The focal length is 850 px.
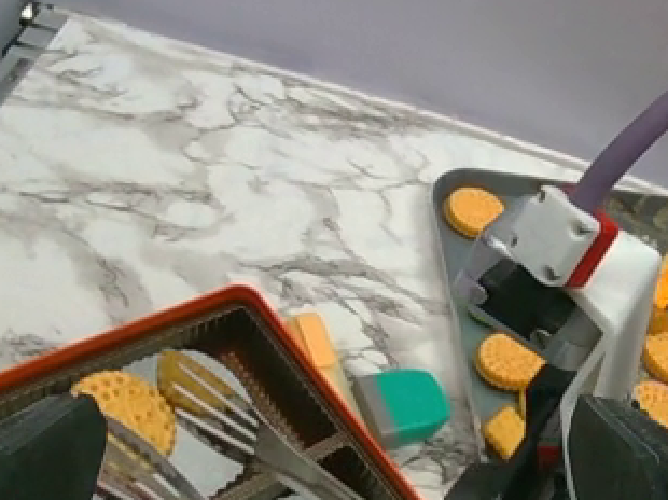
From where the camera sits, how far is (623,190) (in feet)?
2.286

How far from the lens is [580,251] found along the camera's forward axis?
0.672ft

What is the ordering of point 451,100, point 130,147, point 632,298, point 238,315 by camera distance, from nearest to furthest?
point 632,298
point 238,315
point 130,147
point 451,100

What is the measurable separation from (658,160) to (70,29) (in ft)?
1.675

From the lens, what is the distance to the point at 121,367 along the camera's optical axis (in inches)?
17.90

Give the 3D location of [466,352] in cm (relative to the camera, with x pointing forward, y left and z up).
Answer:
(55.3, -8.8, -6.8)

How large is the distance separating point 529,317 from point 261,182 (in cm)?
43.4

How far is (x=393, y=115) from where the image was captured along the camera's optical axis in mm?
728

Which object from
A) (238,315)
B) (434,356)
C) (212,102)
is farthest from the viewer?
(212,102)

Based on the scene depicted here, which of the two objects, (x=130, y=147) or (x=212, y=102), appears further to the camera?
(x=212, y=102)

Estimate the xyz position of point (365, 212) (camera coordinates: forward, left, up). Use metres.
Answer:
(0.635, -0.024, 0.027)

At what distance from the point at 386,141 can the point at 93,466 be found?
57.7 cm

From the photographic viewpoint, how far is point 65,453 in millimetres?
132

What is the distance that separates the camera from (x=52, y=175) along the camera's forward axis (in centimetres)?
58.9

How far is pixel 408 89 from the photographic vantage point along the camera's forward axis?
73.8cm

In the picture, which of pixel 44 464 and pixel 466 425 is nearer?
pixel 44 464

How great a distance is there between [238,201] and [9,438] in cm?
50.1

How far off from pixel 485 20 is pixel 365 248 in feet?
0.716

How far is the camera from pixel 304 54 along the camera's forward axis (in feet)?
2.404

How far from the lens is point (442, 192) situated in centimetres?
65.4

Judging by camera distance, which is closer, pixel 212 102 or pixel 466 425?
pixel 466 425

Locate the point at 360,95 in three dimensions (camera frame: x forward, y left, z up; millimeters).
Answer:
(737, -24, 131)

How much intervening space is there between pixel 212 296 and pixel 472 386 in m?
0.179
